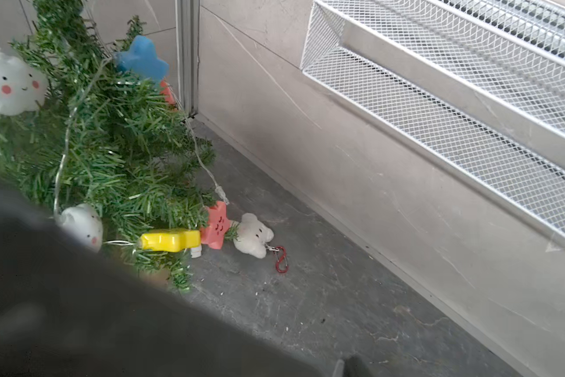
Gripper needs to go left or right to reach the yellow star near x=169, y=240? To bring the tool in line with the yellow star near x=169, y=240, nudge it left.
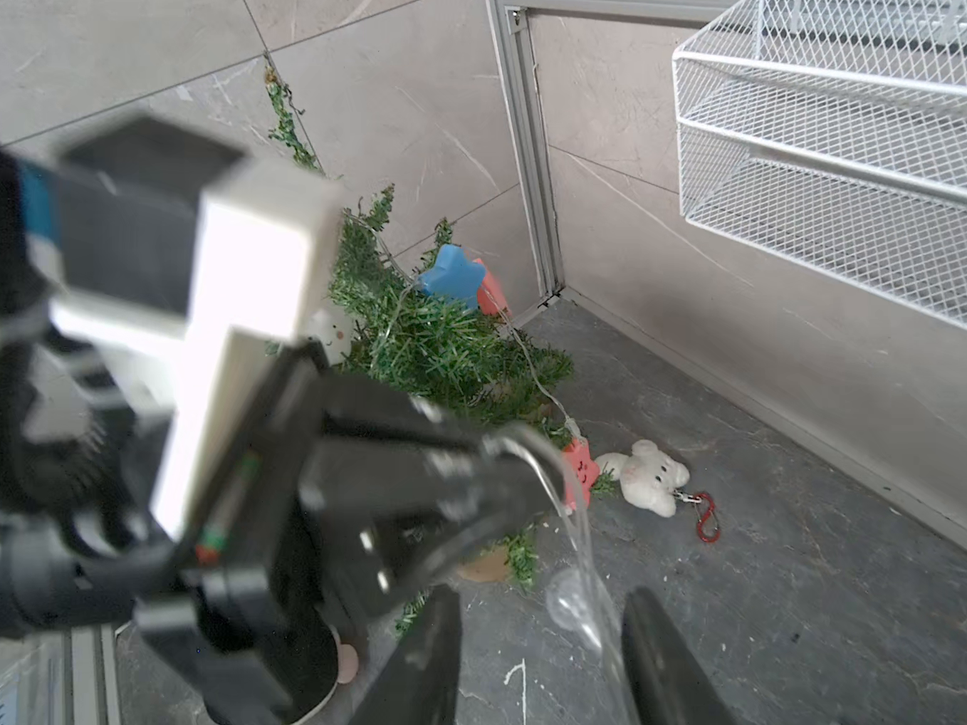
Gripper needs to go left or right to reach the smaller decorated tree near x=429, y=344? To bring the tool in line with the smaller decorated tree near x=429, y=344, nudge it left.
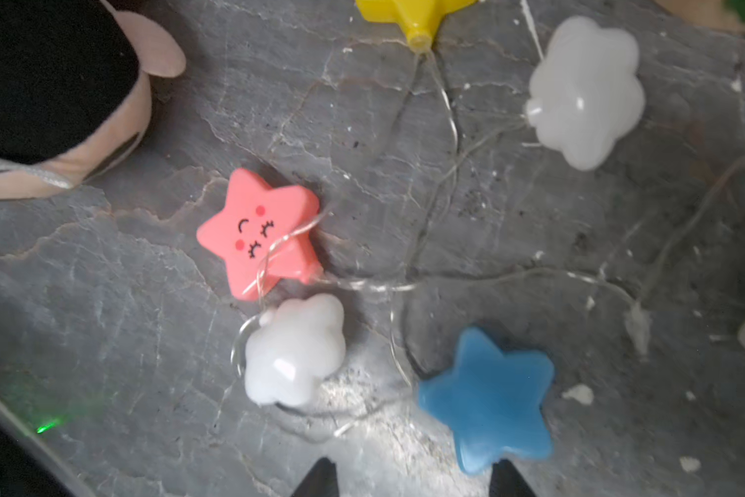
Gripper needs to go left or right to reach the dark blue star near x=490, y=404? To bring the tool in line with the dark blue star near x=490, y=404, nudge it right.
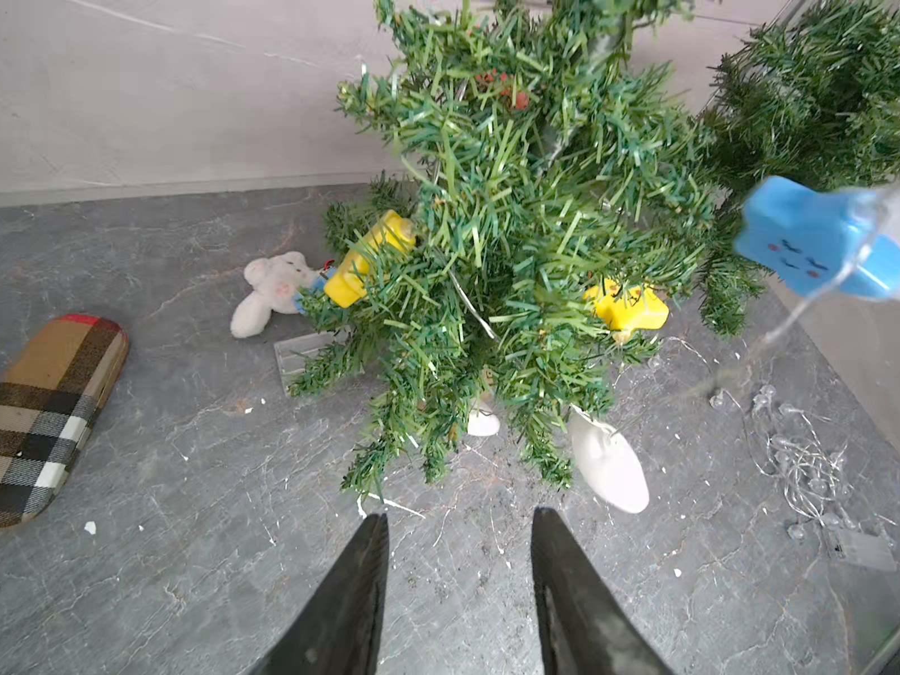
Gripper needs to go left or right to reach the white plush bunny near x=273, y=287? To bring the tool in line with the white plush bunny near x=273, y=287, nudge it left.
